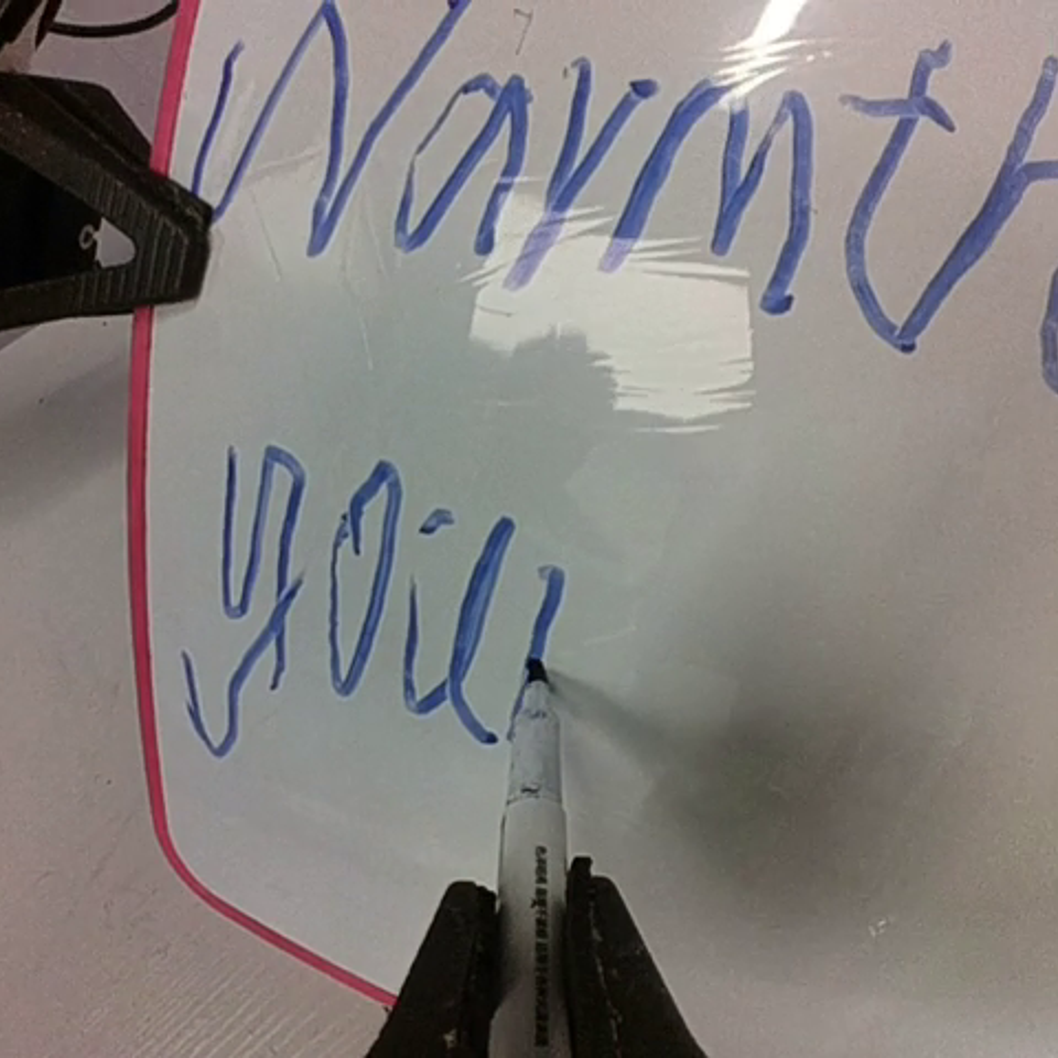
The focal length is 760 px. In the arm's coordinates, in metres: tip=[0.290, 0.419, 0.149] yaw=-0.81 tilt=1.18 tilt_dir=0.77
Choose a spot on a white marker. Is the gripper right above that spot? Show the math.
White marker: at (530, 1023)
Going straight down, the gripper lands at: (541, 910)
Gap right in the picture ≈ -0.001 m
Gap up in the picture ≈ -0.017 m
Picture right, in the arm's axes = (cos(yaw), sin(yaw)) = (cos(-0.81), sin(-0.81)) = (0.689, -0.724)
Picture up, in the arm's axes = (-sin(yaw), cos(yaw)) = (0.724, 0.689)
Move = gap right × picture right + gap up × picture up = -0.001 × (0.689, -0.724) + (-0.017) × (0.724, 0.689) = (-0.013, -0.011) m
New position = tip + move = (0.290, 0.419) + (-0.013, -0.011) = (0.277, 0.408) m
Distance to move = √((-0.013)² + (-0.011)²) = 0.017 m
Lined up (within 0.02 m)? 0.017 < 0.02, so yes
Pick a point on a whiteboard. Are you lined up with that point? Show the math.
Whiteboard: at (754, 362)
Going straight down, the gripper lands at: (541, 910)
Gap right in the picture ≈ 0.035 m
Gap up in the picture ≈ 0.070 m
Picture right, in the arm's axes = (cos(yaw), sin(yaw)) = (cos(-0.81), sin(-0.81)) = (0.689, -0.724)
Picture up, in the arm's axes = (-sin(yaw), cos(yaw)) = (0.724, 0.689)
Move = gap right × picture right + gap up × picture up = 0.035 × (0.689, -0.724) + 0.070 × (0.724, 0.689) = (0.075, 0.023) m
New position = tip + move = (0.290, 0.419) + (0.075, 0.023) = (0.365, 0.442) m
Distance to move = √(0.075² + 0.023²) = 0.078 m
Lined up (within 0.02 m)? 0.078 ≥ 0.02, so no
